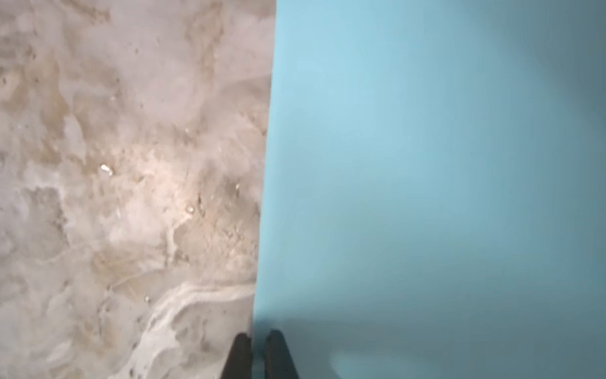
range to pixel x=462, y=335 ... 9 centimeters
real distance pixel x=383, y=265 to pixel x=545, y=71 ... 5 centimeters
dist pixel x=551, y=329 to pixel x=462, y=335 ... 2 centimeters
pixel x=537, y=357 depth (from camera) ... 9 centimeters
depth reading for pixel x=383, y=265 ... 9 centimeters
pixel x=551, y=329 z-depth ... 9 centimeters
